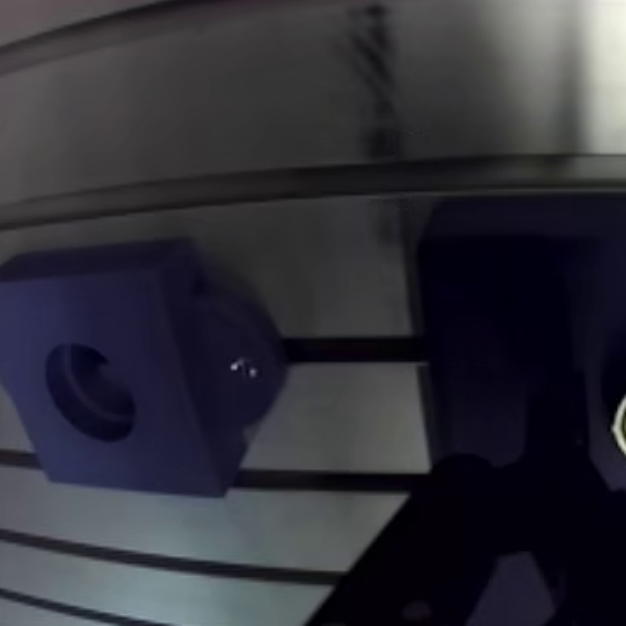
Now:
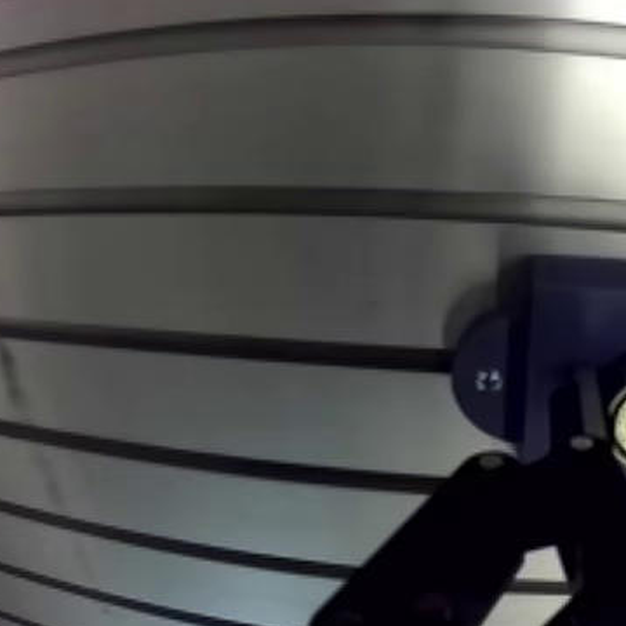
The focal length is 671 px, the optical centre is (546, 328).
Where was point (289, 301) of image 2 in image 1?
out of view
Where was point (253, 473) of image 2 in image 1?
out of view
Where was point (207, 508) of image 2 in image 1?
out of view
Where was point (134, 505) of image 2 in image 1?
out of view
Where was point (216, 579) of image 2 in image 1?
out of view
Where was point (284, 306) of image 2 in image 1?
out of view
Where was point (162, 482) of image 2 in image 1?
out of view
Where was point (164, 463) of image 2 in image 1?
out of view
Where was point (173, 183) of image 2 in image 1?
out of view
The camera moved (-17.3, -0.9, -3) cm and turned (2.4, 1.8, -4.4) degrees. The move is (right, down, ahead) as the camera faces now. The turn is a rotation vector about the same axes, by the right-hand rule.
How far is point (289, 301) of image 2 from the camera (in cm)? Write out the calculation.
Same point in image 1: out of view, so can't triangulate
Estimated depth ≈ 19.7 cm
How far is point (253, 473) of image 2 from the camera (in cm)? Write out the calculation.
Same point in image 1: out of view, so can't triangulate
Estimated depth ≈ 22.8 cm
